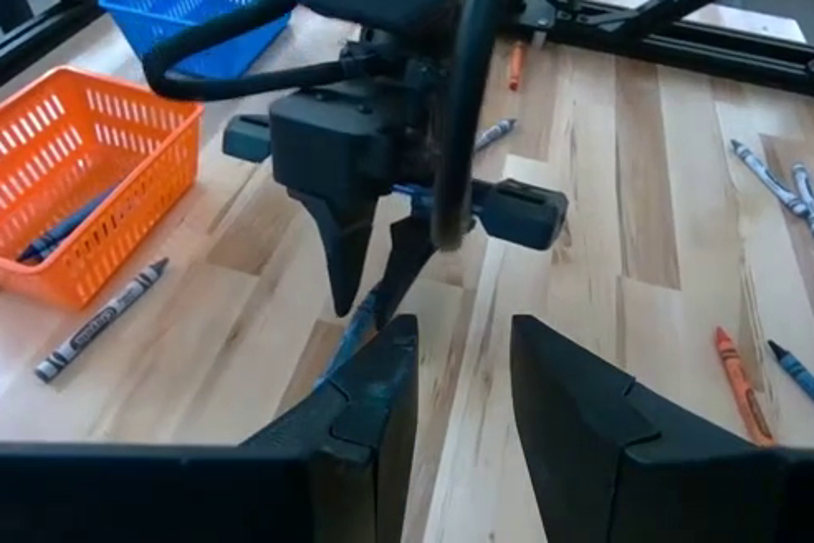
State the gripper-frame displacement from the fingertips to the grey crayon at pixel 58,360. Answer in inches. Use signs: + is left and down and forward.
7.9, 3.7, 5.7

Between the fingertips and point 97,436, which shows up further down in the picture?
point 97,436

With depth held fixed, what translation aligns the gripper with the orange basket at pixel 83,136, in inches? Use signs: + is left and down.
10.0, -0.1

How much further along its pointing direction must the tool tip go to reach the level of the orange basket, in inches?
11.4

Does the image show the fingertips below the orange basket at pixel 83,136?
yes

